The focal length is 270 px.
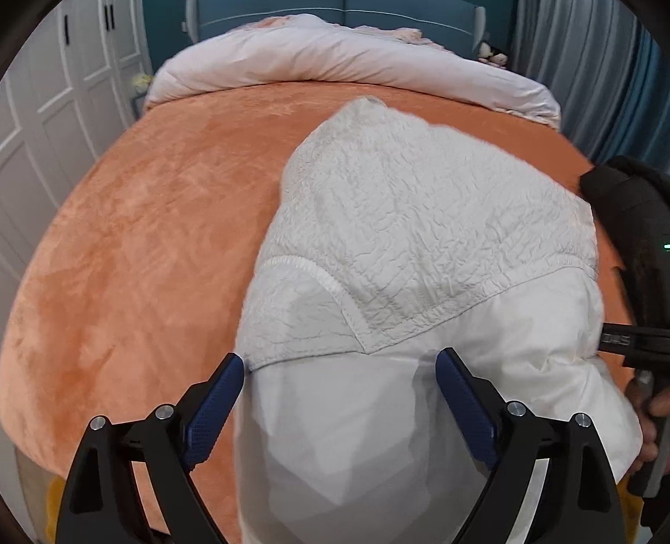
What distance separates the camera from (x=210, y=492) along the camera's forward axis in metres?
0.13

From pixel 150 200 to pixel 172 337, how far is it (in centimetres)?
25.2

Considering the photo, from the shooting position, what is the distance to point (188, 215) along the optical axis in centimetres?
31.0

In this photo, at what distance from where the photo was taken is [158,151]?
1.450 feet

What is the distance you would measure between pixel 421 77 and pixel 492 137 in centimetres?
33.9

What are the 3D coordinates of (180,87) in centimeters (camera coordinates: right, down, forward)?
(-55.9, -67.9, 66.9)

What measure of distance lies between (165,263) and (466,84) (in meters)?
0.98

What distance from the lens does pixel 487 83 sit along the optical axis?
0.66 metres

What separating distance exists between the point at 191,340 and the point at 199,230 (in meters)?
0.14

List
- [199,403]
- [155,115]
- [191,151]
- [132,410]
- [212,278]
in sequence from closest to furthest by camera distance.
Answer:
[199,403]
[132,410]
[212,278]
[191,151]
[155,115]

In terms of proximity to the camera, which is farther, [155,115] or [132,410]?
[155,115]

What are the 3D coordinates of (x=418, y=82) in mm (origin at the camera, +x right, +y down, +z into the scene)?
(265, -621, 670)

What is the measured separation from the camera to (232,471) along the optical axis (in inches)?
5.77

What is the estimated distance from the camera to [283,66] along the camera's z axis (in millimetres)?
665

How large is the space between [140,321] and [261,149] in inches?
13.17

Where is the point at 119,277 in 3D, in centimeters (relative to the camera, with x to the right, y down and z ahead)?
(-26.7, 0.3, 24.9)

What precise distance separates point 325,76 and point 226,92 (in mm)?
337

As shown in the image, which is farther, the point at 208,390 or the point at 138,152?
the point at 138,152

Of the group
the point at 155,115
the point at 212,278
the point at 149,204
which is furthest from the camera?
the point at 155,115

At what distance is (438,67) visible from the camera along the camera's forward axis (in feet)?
2.07

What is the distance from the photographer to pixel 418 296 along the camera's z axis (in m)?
0.14

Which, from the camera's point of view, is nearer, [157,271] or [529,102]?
[157,271]

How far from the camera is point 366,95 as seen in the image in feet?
2.06
